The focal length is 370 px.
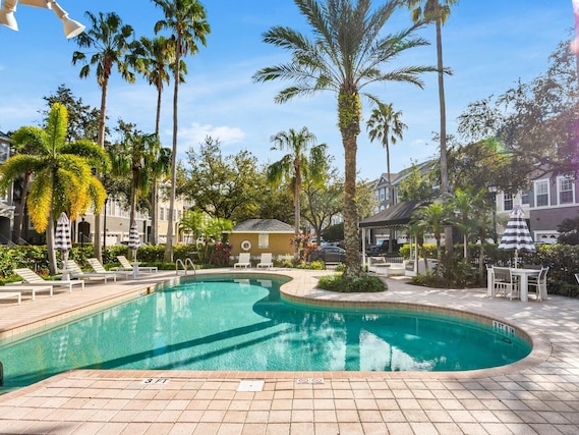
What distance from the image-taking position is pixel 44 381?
15.5 ft

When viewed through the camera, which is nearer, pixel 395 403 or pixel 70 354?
pixel 395 403

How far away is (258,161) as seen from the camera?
3172cm

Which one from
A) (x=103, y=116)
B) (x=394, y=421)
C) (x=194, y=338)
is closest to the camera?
(x=394, y=421)

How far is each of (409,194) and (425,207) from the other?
1866 cm

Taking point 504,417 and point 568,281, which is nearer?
point 504,417

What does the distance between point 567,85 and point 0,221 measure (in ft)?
117

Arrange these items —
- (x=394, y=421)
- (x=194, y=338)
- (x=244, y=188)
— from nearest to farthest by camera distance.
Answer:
(x=394, y=421) < (x=194, y=338) < (x=244, y=188)

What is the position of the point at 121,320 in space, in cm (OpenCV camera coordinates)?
(-440, 270, 985)

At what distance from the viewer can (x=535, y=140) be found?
51.6ft

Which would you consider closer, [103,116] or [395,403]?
[395,403]

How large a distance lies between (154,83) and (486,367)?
2498 cm

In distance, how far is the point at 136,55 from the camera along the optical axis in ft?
71.4

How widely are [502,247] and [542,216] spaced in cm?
2130

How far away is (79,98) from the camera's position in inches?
1193

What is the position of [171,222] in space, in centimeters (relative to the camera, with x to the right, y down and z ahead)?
(-702, 31, 2230)

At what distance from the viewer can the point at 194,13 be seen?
70.2 ft

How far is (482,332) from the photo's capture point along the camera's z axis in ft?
26.7

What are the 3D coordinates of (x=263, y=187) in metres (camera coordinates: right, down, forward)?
(-2.21, -2.47, 31.34)

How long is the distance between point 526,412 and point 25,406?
5.13 metres

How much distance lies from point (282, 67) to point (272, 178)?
1005 cm

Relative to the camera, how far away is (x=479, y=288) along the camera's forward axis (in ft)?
43.0

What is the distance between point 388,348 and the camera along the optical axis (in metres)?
7.44
